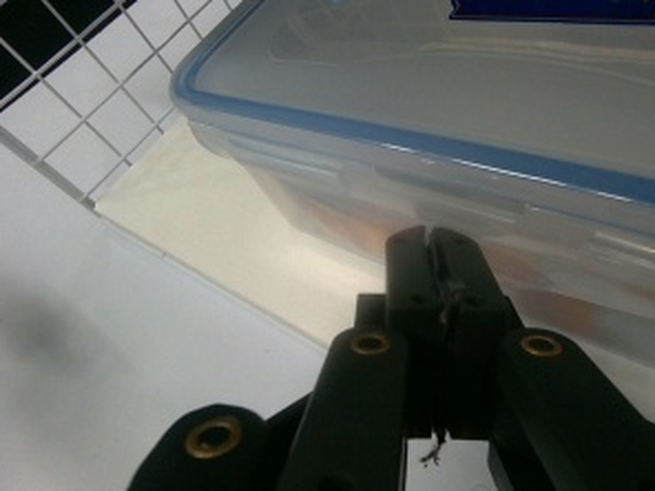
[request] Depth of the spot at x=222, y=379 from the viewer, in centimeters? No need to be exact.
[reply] Approx. 18 centimeters.
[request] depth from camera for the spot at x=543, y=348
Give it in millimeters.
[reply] Approx. 71 millimeters.
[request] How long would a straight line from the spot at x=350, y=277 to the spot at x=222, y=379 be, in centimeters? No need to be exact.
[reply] Approx. 6 centimeters.
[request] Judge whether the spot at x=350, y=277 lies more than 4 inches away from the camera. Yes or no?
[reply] Yes.
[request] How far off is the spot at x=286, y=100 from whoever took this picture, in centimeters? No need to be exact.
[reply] Approx. 12 centimeters.
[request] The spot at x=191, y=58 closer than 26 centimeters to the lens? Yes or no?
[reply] Yes.
